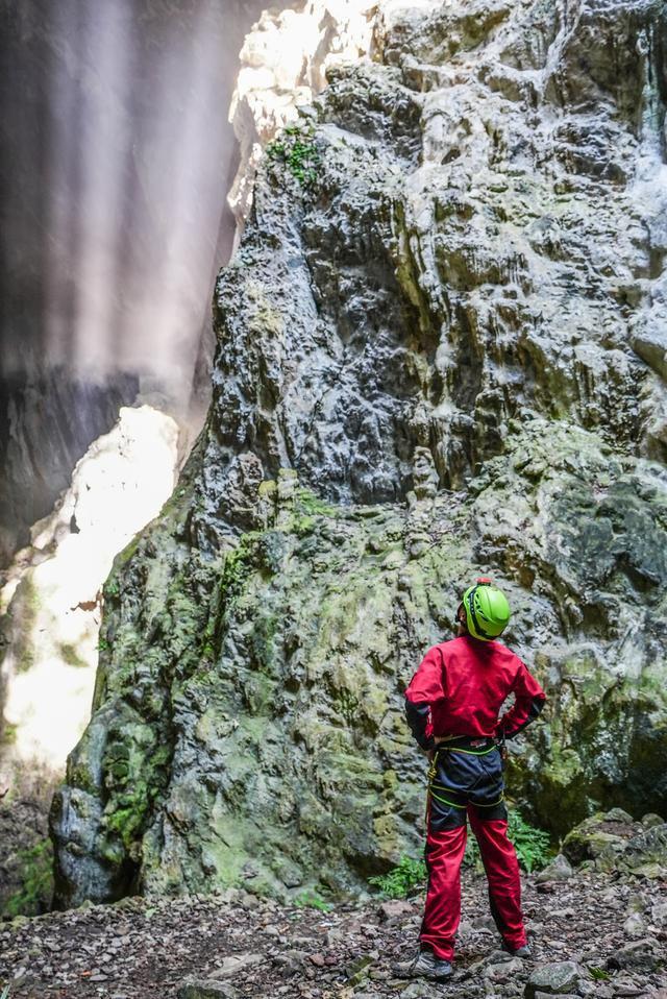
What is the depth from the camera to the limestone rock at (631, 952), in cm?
291.7
